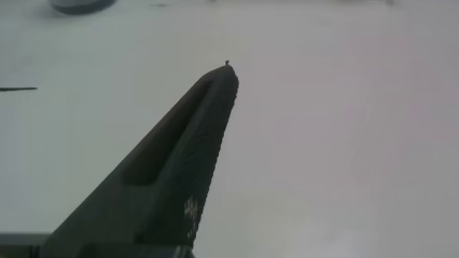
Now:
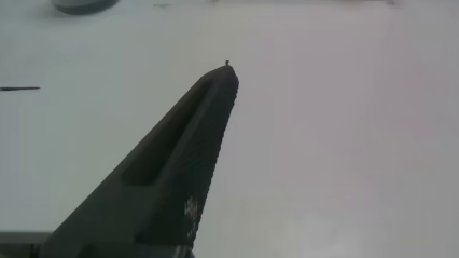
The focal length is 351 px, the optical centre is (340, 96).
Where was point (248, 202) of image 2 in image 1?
[247, 203]
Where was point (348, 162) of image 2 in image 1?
[347, 162]
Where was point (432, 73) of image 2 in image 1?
[431, 73]
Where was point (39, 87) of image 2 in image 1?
[36, 88]
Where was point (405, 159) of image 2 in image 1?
[404, 159]
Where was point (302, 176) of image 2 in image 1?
[301, 176]
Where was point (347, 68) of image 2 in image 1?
[346, 68]
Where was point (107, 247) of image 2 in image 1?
on the gripper
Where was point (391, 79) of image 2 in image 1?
[390, 79]
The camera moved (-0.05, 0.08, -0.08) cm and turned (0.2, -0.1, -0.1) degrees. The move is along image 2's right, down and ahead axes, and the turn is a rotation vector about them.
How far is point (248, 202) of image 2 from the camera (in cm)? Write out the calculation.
In image 1: (247, 203)
Lens distortion: small
With the camera's turn undone = (247, 203) rotated by (-0.2, 0.1, 0.1) degrees = (247, 204)
Disparity in y = 204 - 202 = 2 px, too small to triangulate
Depth by eye ≈ 24.5 cm
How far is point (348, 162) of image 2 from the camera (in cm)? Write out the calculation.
In image 1: (347, 162)
Lens distortion: small
With the camera's turn undone = (347, 162) rotated by (-0.2, 0.1, 0.1) degrees = (348, 163)
Disparity in y = 163 - 162 = 1 px, too small to triangulate
Depth by eye ≈ 27.0 cm
